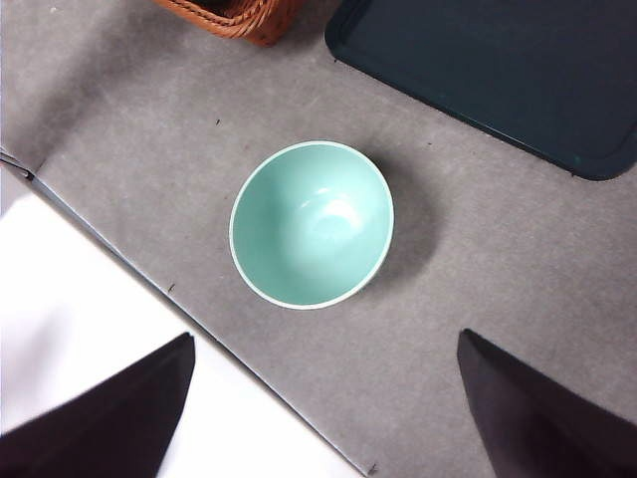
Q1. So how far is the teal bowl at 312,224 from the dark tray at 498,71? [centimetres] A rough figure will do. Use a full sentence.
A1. The teal bowl at 312,224 and the dark tray at 498,71 are 19cm apart.

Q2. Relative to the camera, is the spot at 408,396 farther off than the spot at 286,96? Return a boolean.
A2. False

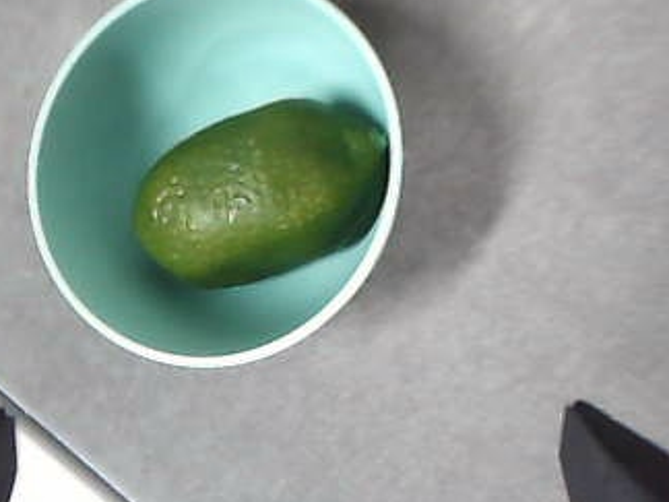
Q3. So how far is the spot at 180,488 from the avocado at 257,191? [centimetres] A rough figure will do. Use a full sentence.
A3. The spot at 180,488 and the avocado at 257,191 are 12cm apart.

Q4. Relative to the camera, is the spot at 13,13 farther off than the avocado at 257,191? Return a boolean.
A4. True

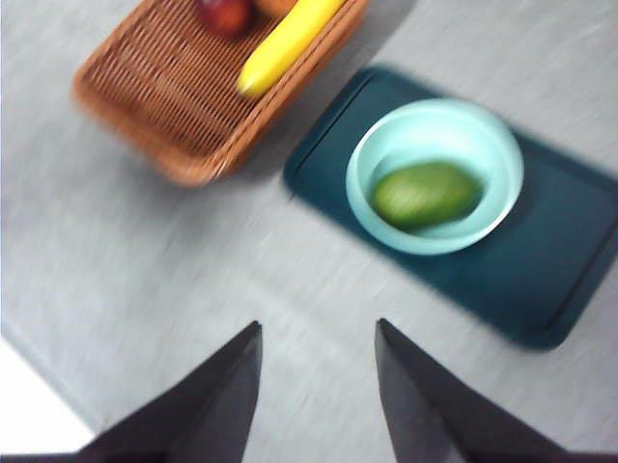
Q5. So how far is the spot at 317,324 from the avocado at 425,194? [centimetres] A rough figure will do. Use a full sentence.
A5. The spot at 317,324 and the avocado at 425,194 are 14cm apart.

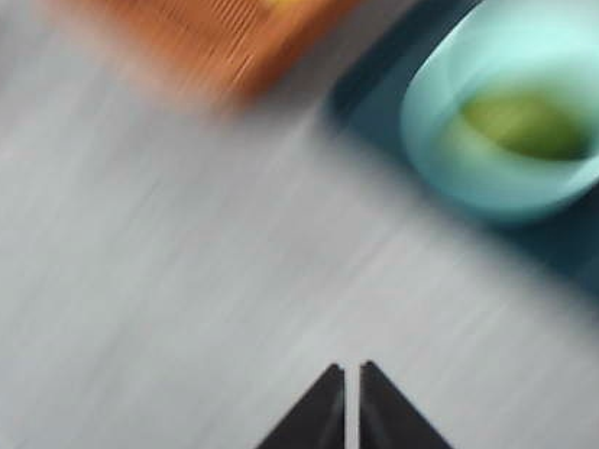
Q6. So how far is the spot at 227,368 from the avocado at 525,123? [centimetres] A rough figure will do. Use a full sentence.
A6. The spot at 227,368 and the avocado at 525,123 are 21cm apart.

